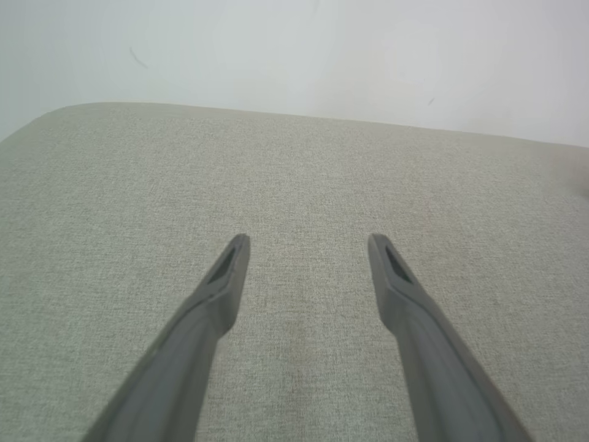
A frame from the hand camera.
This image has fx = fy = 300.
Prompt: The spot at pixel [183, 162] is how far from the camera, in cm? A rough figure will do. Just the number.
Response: 30

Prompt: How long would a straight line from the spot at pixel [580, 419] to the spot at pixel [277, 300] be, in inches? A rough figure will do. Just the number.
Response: 8

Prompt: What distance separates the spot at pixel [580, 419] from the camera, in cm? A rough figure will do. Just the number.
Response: 17

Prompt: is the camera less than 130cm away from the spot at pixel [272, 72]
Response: yes

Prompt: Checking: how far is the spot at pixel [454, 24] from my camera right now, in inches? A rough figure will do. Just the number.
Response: 20

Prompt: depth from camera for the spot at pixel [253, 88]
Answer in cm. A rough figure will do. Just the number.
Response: 56

